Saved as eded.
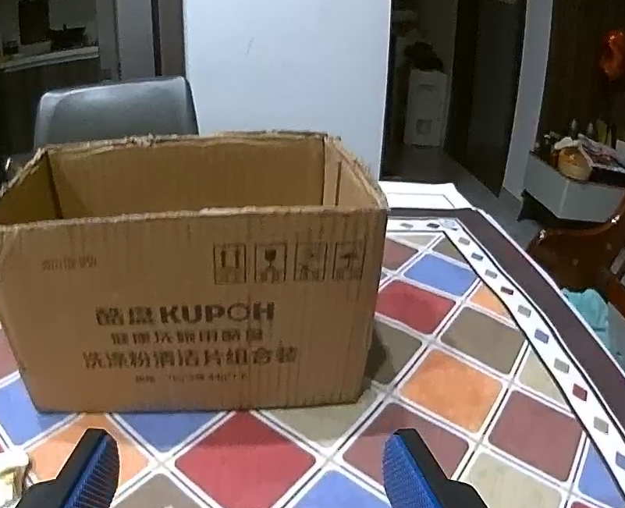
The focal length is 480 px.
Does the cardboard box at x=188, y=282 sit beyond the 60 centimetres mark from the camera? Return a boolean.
false
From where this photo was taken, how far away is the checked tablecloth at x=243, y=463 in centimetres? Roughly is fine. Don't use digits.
twenty-eight centimetres
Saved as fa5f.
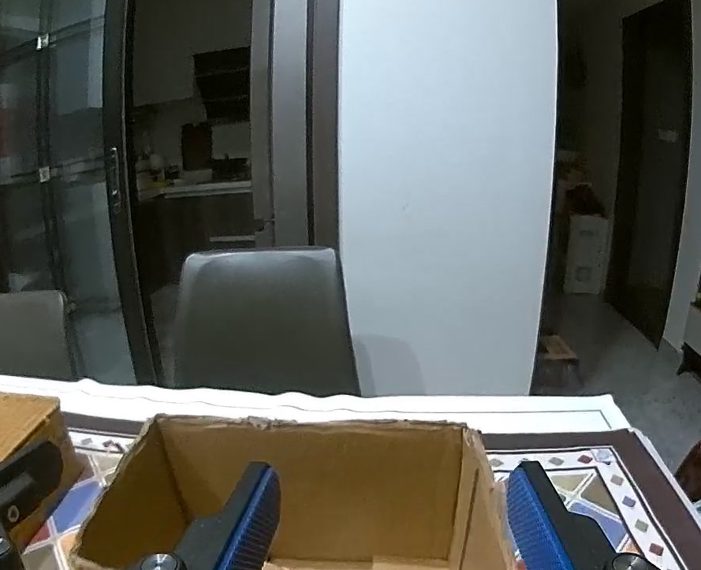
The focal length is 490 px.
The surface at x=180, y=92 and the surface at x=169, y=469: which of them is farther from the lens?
the surface at x=180, y=92
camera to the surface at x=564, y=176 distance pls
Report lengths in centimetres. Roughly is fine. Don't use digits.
three hundred fifty centimetres
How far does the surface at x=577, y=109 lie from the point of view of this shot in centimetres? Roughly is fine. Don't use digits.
three hundred fifty centimetres
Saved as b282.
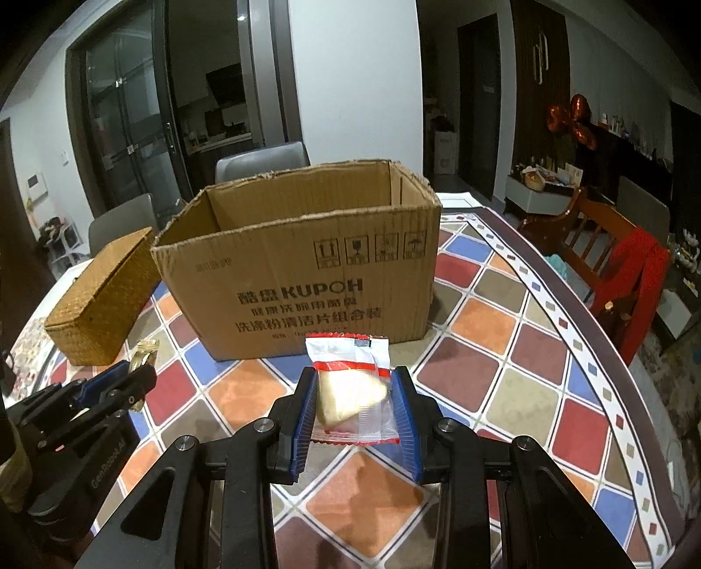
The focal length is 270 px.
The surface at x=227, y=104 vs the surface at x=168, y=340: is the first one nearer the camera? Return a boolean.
false
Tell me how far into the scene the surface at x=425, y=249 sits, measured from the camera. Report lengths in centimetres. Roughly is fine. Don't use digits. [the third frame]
twenty centimetres
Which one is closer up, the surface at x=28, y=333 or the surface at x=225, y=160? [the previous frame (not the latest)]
the surface at x=28, y=333
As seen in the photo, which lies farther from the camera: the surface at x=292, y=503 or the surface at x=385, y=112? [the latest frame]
the surface at x=385, y=112
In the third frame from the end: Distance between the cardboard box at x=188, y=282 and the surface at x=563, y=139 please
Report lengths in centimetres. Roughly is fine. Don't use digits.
two hundred thirty-eight centimetres
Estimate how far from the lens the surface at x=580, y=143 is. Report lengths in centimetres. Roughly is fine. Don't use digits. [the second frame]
three hundred fifty-four centimetres
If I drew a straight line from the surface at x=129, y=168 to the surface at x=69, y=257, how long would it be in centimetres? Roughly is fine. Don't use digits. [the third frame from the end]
fourteen centimetres
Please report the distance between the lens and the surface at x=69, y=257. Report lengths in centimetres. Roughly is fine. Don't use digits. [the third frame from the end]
twenty-three centimetres
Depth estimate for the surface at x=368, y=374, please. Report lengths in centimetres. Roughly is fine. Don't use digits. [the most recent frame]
twelve centimetres
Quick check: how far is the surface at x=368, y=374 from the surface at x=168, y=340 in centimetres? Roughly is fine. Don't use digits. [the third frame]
thirty-two centimetres
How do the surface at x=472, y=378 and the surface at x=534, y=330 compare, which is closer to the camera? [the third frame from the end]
the surface at x=472, y=378
